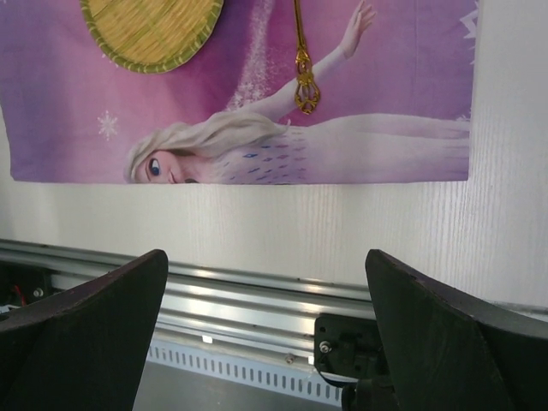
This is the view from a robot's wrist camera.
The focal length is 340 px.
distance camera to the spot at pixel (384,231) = 34 centimetres
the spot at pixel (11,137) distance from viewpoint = 47 centimetres
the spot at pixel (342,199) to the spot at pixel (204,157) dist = 16 centimetres
